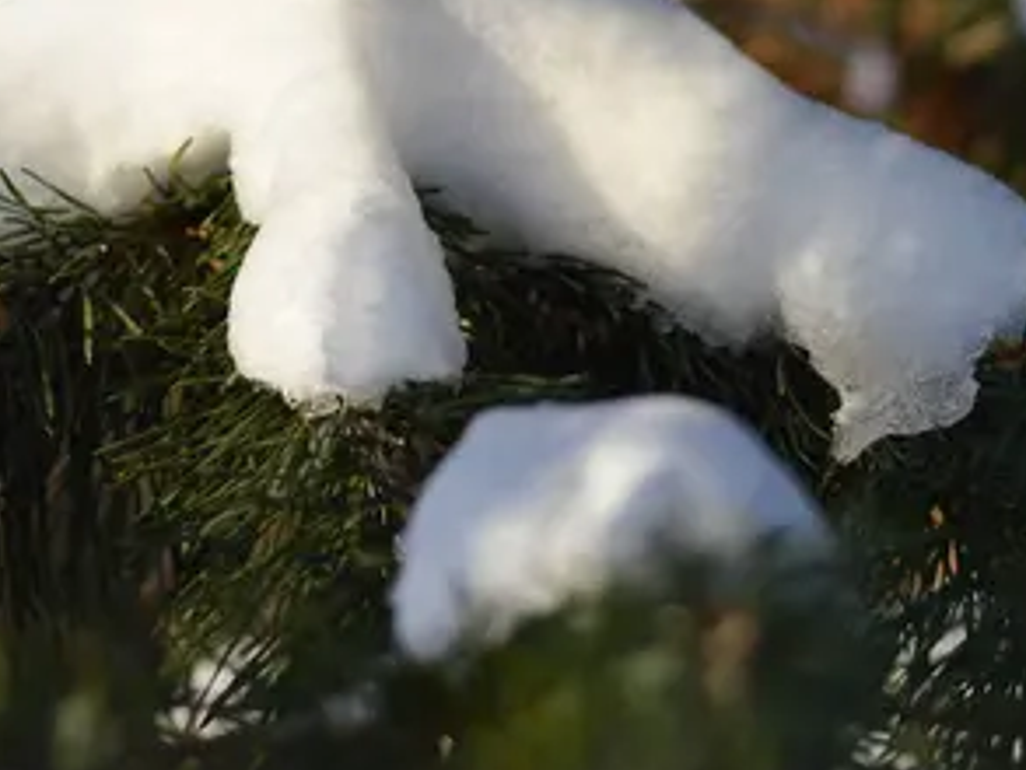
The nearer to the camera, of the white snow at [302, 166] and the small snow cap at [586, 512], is the small snow cap.
